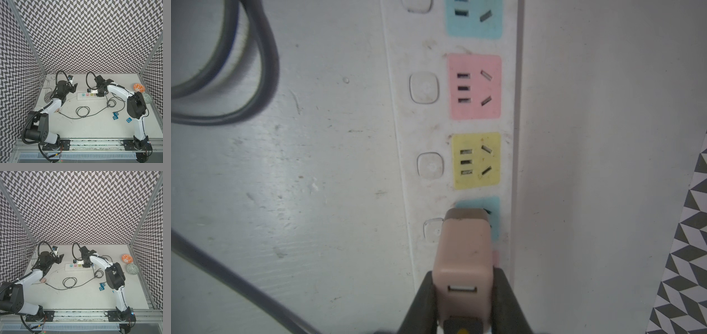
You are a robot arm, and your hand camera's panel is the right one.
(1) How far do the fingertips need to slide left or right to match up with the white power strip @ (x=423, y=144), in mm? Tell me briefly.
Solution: Close to 22 millimetres left.
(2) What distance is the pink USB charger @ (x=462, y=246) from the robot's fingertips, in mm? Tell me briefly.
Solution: approx 22 millimetres
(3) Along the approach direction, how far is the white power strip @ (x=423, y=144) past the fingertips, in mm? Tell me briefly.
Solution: Something like 53 millimetres.
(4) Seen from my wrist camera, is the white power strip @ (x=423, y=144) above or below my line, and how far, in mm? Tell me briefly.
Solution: 49 millimetres up relative to the gripper axis.
